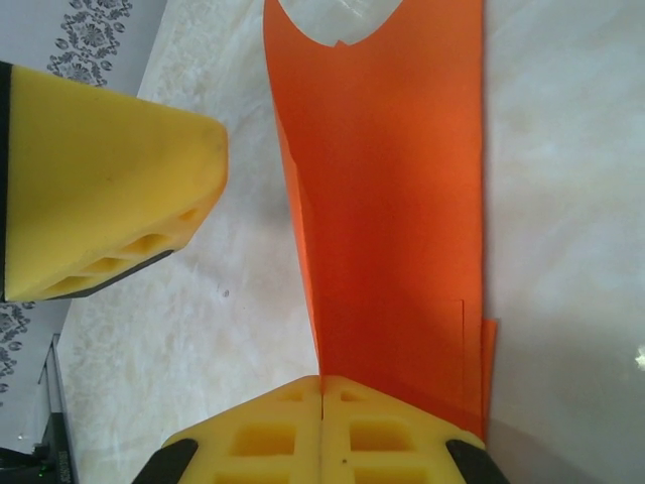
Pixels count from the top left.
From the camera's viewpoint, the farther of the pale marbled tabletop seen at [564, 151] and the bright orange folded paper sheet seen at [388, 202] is the bright orange folded paper sheet.
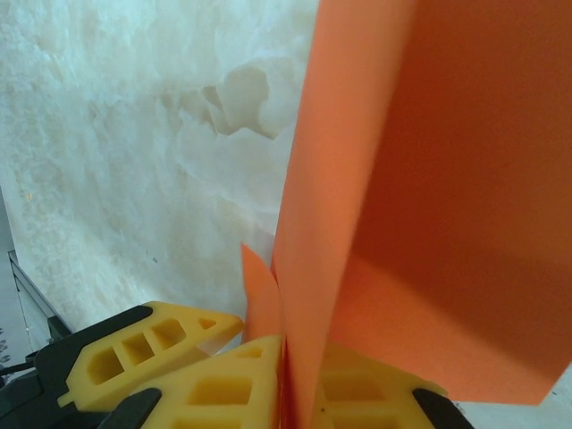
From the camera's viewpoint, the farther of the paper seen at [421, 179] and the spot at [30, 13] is the spot at [30, 13].
